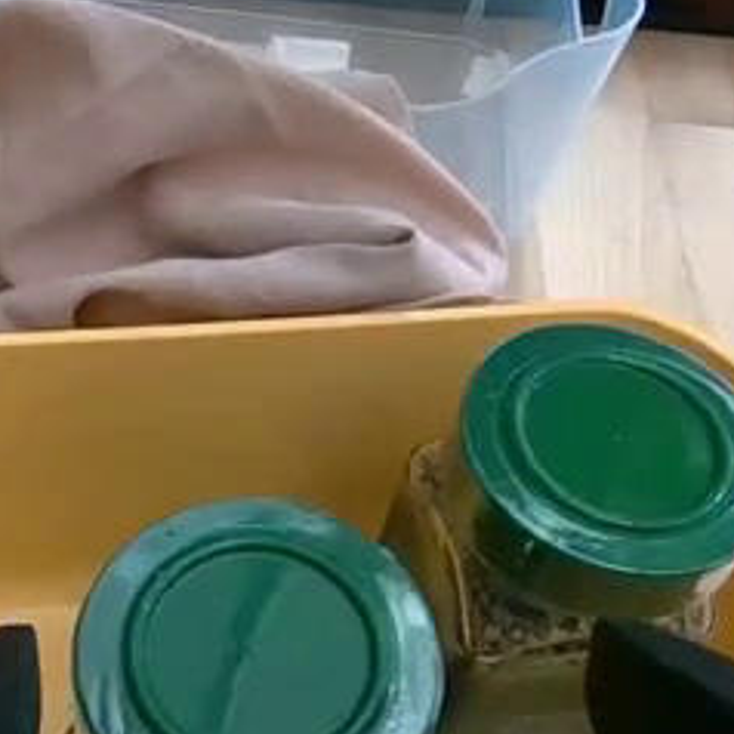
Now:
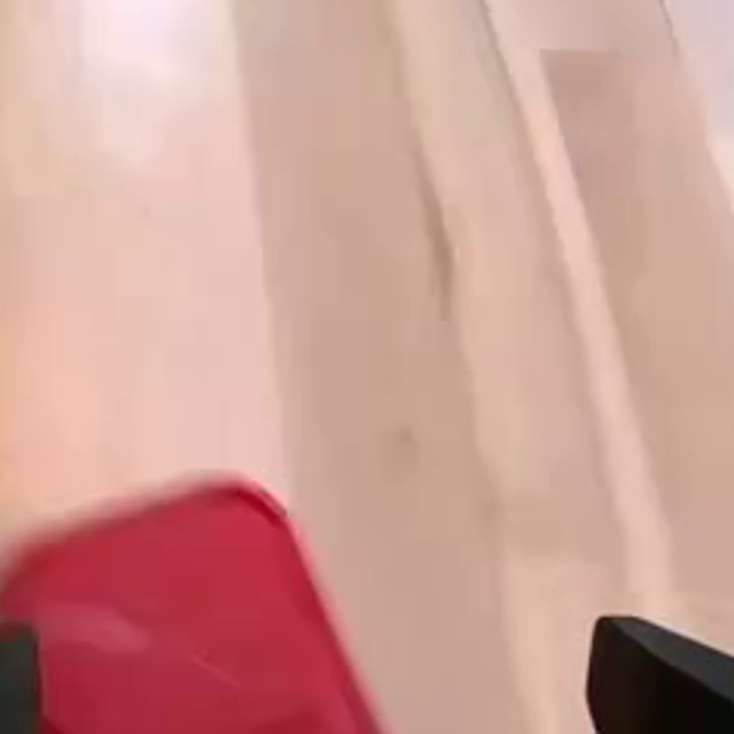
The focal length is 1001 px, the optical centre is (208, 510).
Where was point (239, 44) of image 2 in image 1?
out of view
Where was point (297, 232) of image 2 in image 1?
out of view
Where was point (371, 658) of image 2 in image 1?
out of view
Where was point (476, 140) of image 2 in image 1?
out of view
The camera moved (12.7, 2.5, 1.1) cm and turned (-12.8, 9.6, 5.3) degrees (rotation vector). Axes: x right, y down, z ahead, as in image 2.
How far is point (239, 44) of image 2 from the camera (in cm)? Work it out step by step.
Match in image 1: out of view, so can't triangulate
Estimated depth ≈ 28.9 cm
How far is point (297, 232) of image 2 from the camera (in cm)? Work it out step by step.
Match in image 1: out of view, so can't triangulate
Estimated depth ≈ 26.8 cm
